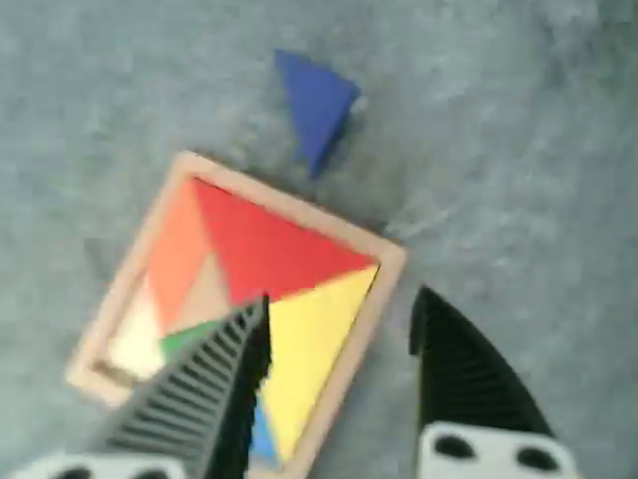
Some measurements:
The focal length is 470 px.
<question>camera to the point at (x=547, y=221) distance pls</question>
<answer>0.213 m.</answer>
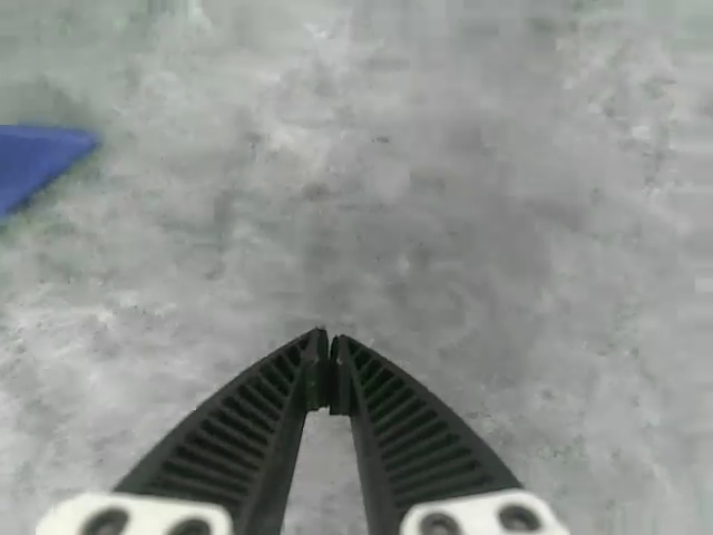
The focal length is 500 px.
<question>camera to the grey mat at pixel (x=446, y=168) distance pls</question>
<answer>0.139 m.</answer>
